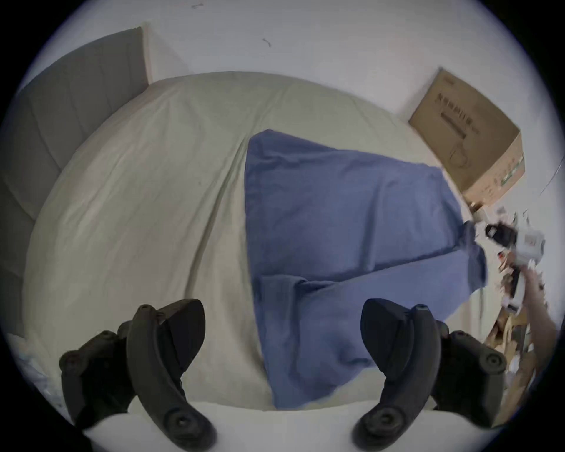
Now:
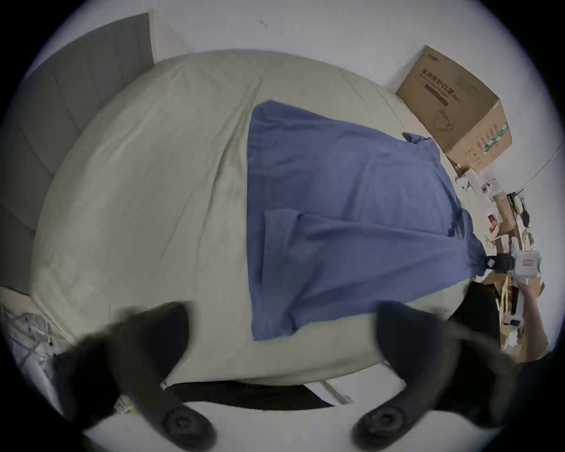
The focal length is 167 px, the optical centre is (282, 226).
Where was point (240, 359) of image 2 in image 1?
out of view
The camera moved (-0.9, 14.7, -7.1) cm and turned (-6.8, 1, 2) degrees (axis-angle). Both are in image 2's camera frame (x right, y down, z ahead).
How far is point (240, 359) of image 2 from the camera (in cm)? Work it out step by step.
Same point in image 1: out of view, so can't triangulate
Estimated depth ≈ 12.9 cm
